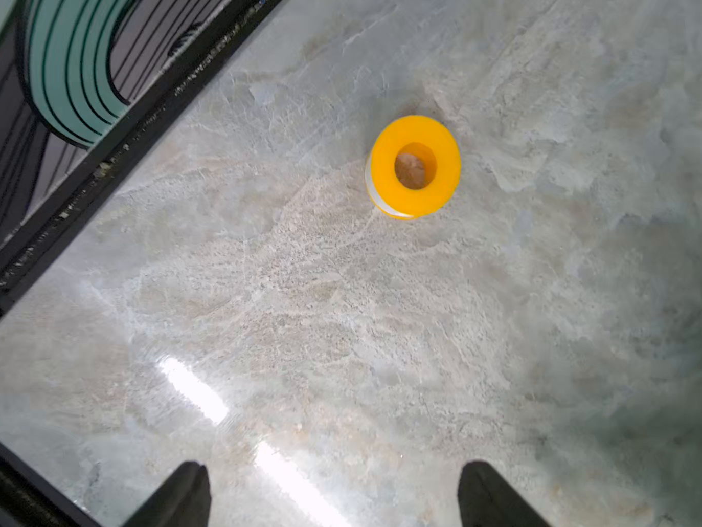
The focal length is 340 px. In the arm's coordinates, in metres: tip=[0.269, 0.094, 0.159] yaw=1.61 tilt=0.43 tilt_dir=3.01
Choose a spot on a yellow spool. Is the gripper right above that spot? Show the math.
Yellow spool: pixel (417, 136)
Spot straight below the gripper: (318, 340)
Offset right in the picture ≈ 0.066 m
Offset up in the picture ≈ 0.133 m
Picture right, in the arm's axes = (cos(yaw), sin(yaw)) = (cos(1.61), sin(1.61)) = (-0.039, 0.999)
Picture up, in the arm's axes = (-sin(yaw), cos(yaw)) = (-0.999, -0.039)
Move = offset right * picture right + offset up * picture up = 0.066 * (-0.039, 0.999) + 0.133 * (-0.999, -0.039) = (-0.135, 0.061) m
Target = tip + move = (0.269, 0.094) + (-0.135, 0.061) = (0.134, 0.155) m
Length of the move = sqrt((-0.135)^2 + 0.061^2) = 0.148 m
Lined up (within 0.02 m)? 0.148 >= 0.02, so no
